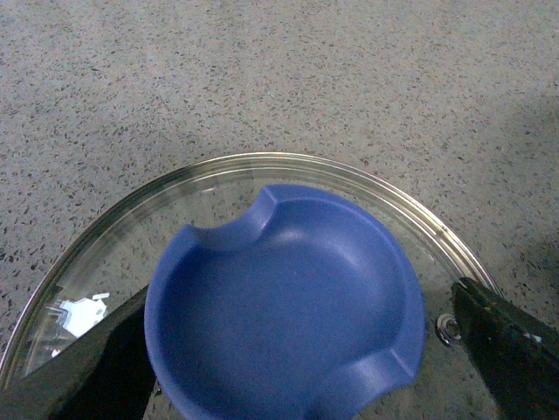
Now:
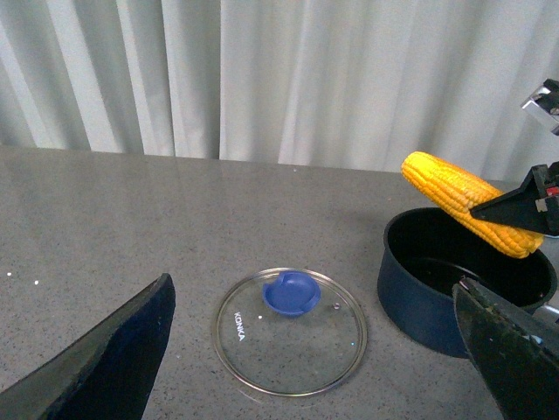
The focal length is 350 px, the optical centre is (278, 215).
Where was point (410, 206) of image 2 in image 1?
out of view
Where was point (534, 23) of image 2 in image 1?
out of view
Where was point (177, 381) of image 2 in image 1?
out of view
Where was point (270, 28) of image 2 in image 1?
out of view
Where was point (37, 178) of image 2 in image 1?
out of view
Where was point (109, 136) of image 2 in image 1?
out of view
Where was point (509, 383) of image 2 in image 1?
on the gripper
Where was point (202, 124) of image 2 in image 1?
out of view
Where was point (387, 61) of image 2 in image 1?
out of view
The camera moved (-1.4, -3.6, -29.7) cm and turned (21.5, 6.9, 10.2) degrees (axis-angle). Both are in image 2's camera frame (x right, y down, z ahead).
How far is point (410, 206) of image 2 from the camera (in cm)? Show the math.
In image 1: out of view, so can't triangulate
Depth: about 61.5 cm
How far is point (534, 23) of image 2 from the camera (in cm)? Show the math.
In image 1: out of view, so can't triangulate
Depth: about 55.3 cm
